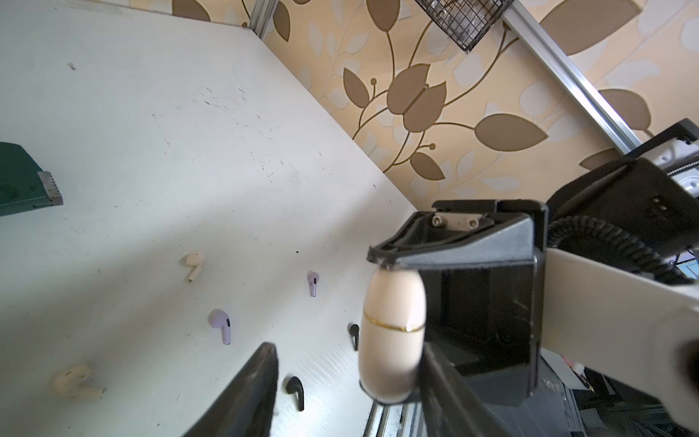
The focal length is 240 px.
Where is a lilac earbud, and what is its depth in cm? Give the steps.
Position in the image: (219, 321)
Edge pixels: (212, 311), (230, 335)
Apparent span = √((230 - 212)² + (335 - 311)²) = 30 px
True span ≈ 3.1 cm
Depth = focal length · true span / apparent span = 240 · 3.1 / 30 = 24.8 cm
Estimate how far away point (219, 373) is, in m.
0.236
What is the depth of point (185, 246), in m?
0.279
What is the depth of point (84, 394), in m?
0.182
